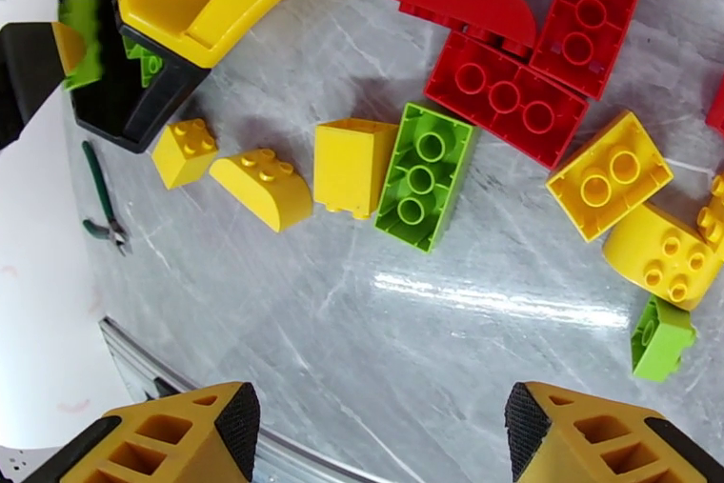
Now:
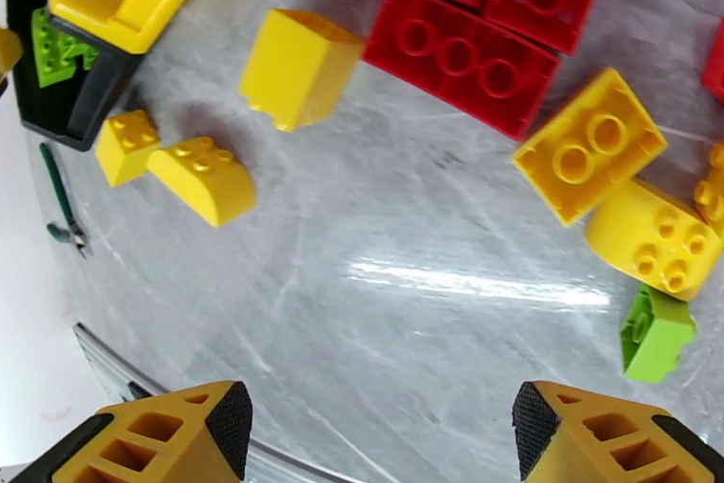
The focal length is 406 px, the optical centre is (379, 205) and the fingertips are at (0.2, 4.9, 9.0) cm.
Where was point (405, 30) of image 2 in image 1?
[462, 71]
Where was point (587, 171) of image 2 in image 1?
[606, 197]
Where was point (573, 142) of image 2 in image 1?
[596, 172]
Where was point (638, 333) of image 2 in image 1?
[646, 338]
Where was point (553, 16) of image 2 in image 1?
[585, 67]
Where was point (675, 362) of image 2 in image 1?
[677, 364]
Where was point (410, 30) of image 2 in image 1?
[466, 72]
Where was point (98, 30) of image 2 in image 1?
[169, 43]
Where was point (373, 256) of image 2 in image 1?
[419, 264]
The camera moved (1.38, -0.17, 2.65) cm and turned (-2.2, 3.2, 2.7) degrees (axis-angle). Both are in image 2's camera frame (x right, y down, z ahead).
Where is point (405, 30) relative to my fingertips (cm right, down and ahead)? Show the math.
In image 1: (462, 71)
Lens distortion: too large to triangulate
Depth ≈ 13.0 cm
Right of the camera ≈ 0.9 cm
Down from the camera ≈ -6.1 cm
From the fingertips = (right, down, depth) − fingertips = (0.9, -6.1, 13.0) − (0.2, 4.9, 9.0) = (0.7, -11.0, 4.0) cm
Between the fingers? no
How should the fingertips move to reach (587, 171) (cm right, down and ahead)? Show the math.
In image 1: (606, 197)
Lens distortion: too large to triangulate
Depth ≈ 12.0 cm
Right of the camera ≈ 6.9 cm
Down from the camera ≈ -1.1 cm
From the fingertips = (right, down, depth) − fingertips = (6.9, -1.1, 12.0) − (0.2, 4.9, 9.0) = (6.7, -6.0, 3.0) cm
Between the fingers? no
